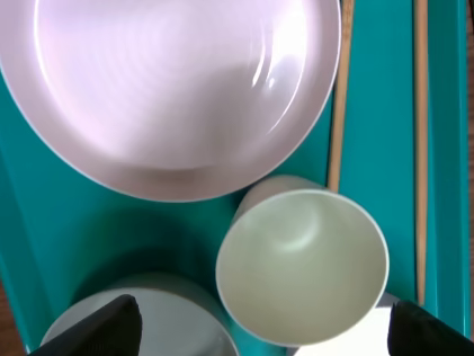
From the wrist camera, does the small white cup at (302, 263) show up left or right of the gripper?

Right

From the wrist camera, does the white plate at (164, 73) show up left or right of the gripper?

Left

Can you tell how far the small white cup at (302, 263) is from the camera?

23.6 centimeters

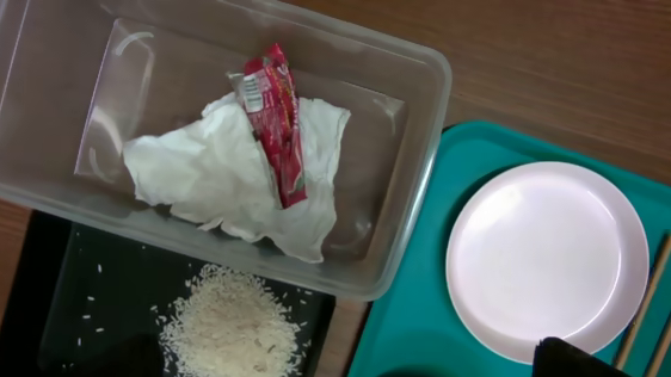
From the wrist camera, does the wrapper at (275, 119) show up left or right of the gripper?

Left

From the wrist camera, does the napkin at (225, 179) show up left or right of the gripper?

Left

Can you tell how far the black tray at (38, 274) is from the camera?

35.1 centimeters

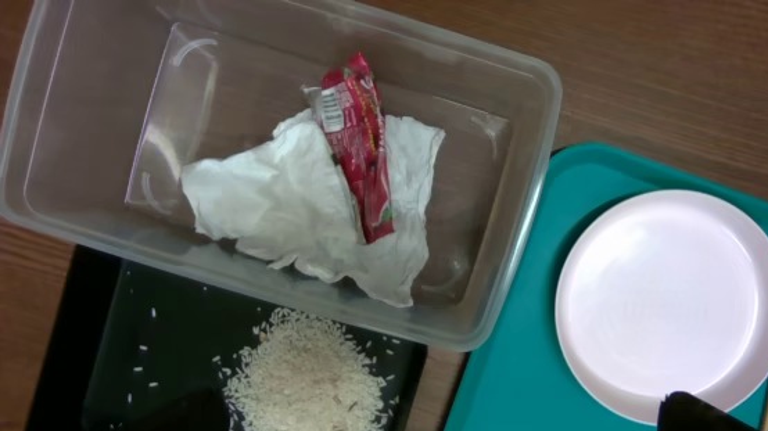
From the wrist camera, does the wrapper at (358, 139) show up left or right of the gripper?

Left

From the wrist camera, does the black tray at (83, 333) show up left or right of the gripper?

Left

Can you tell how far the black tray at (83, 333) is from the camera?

35.5 centimeters

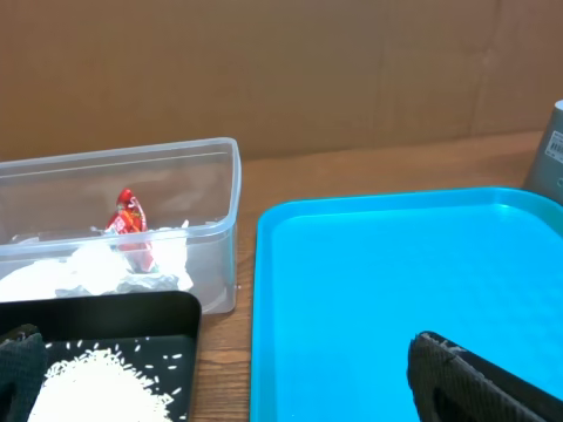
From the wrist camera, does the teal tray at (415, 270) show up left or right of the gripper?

Right

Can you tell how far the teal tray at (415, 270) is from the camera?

34.5 centimeters

